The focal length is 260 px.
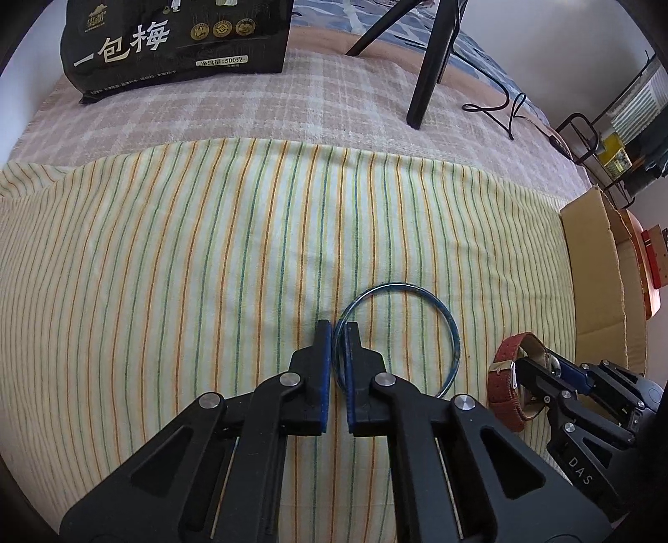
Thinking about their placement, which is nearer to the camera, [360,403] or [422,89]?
[360,403]

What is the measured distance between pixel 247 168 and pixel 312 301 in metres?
0.08

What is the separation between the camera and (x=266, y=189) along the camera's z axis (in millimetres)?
131

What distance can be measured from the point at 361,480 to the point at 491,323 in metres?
0.12

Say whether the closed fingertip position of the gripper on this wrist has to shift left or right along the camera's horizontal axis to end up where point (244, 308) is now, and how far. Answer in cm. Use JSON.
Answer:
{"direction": "left", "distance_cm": 4.0}

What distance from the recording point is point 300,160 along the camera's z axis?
14.3 centimetres

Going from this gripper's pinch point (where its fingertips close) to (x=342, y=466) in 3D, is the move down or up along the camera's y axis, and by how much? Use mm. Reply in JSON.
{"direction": "down", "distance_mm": 59}

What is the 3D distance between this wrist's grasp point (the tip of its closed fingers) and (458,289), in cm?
7.5

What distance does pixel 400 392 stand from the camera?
0.220ft

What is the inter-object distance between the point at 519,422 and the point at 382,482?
0.09 metres

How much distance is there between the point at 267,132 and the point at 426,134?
0.13m

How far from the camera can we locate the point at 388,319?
0.12 meters

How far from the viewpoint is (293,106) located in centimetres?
16.3

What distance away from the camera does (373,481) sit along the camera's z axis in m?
0.09

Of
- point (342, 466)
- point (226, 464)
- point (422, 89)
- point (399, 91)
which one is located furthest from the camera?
point (399, 91)

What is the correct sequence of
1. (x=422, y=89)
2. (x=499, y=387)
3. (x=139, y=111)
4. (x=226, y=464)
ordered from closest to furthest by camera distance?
(x=226, y=464) → (x=499, y=387) → (x=139, y=111) → (x=422, y=89)

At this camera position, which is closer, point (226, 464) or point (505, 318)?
point (226, 464)

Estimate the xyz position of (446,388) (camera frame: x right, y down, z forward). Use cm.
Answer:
(5.9, 6.6, 11.5)

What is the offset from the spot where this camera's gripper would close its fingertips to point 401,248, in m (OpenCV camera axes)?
(0.036, -0.043, 0.007)

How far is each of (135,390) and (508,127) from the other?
441mm

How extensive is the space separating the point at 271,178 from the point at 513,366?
0.569 feet

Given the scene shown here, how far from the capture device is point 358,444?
0.10 meters

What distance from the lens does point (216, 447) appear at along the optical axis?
0.157 ft

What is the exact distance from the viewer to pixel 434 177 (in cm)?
16.6

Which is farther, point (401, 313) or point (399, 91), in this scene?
point (399, 91)

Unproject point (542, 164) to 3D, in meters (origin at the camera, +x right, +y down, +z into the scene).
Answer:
(0.291, -0.138, 0.252)

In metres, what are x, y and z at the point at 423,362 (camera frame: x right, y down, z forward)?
(0.045, 0.050, 0.119)
